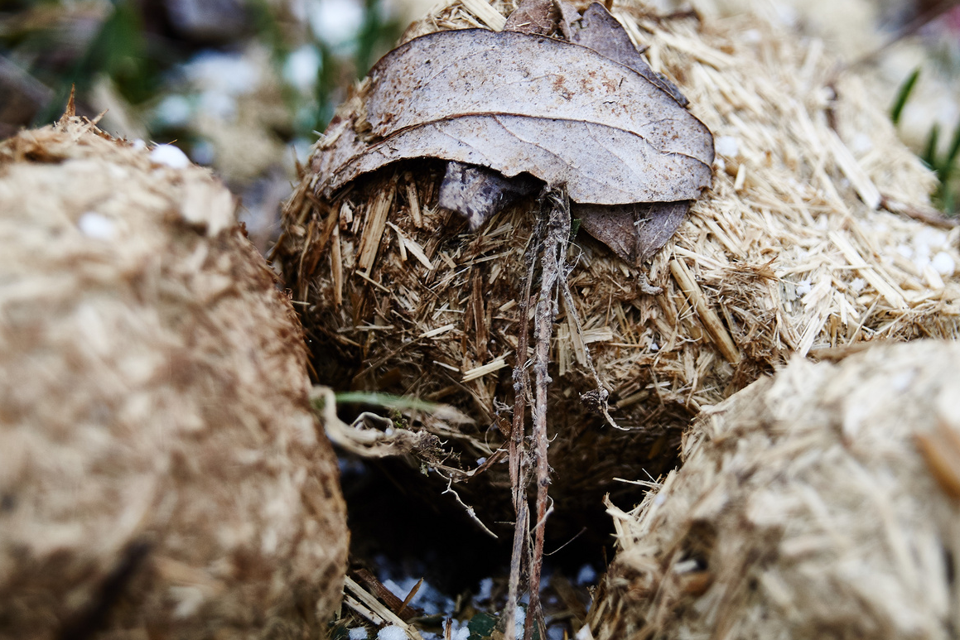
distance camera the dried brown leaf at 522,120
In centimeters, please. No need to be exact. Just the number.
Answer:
10
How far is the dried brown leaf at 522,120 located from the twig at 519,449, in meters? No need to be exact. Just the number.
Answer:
0.03
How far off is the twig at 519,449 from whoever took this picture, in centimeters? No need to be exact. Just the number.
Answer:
10
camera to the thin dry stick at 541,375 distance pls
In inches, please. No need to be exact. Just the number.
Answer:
4
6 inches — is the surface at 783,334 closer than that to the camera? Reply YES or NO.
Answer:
YES
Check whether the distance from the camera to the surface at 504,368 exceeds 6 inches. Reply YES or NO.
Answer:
NO
